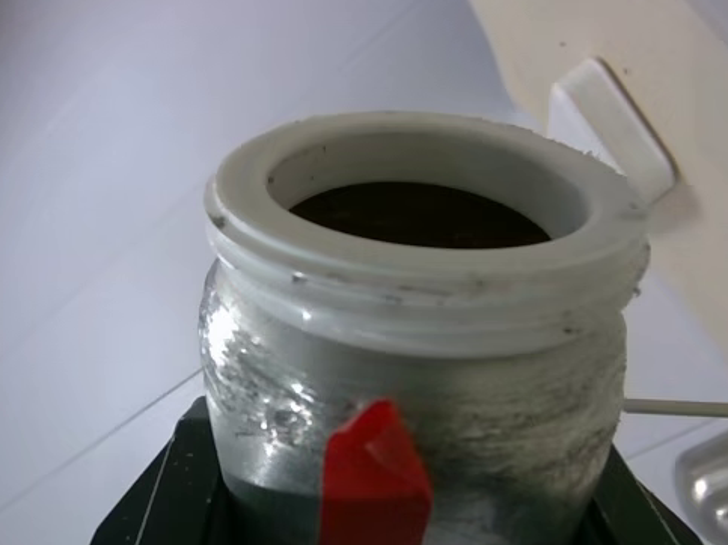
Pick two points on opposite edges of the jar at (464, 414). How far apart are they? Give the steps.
Physical size: about 4.3 cm
Edges: (208, 414), (620, 414)
Apparent size = 620 - 208 = 412 px
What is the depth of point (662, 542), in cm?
6.1
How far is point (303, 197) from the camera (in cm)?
6.6
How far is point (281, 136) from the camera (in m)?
0.063
